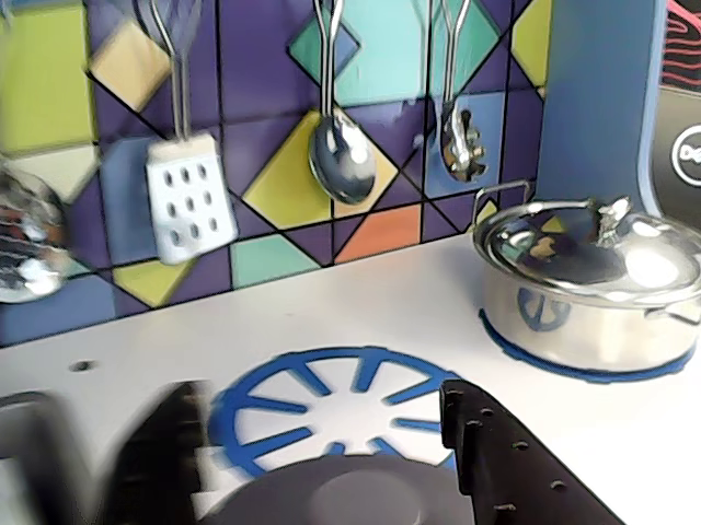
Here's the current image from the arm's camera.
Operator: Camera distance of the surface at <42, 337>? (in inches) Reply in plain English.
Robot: The camera is separated from the surface at <42, 337> by 12.3 inches.
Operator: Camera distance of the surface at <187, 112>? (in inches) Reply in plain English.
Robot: The camera is separated from the surface at <187, 112> by 12.2 inches.
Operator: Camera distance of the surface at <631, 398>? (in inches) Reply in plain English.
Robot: The camera is separated from the surface at <631, 398> by 10.9 inches.
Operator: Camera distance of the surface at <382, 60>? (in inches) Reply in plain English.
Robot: The camera is separated from the surface at <382, 60> by 14.1 inches.
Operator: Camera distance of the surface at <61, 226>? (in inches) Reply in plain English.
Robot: The camera is separated from the surface at <61, 226> by 11.0 inches.
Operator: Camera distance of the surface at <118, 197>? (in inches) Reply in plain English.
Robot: The camera is separated from the surface at <118, 197> by 12.2 inches.
